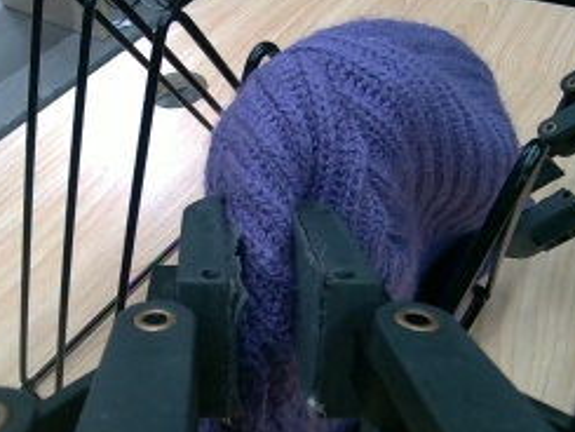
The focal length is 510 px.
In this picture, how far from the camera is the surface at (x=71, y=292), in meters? 0.285
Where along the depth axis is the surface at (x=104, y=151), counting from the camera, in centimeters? 36.2
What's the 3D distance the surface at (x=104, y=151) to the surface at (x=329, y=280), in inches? 12.7
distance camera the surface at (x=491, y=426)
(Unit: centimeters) 5.5
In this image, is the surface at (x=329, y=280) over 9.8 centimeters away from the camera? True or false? false
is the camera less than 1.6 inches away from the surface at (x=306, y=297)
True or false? false
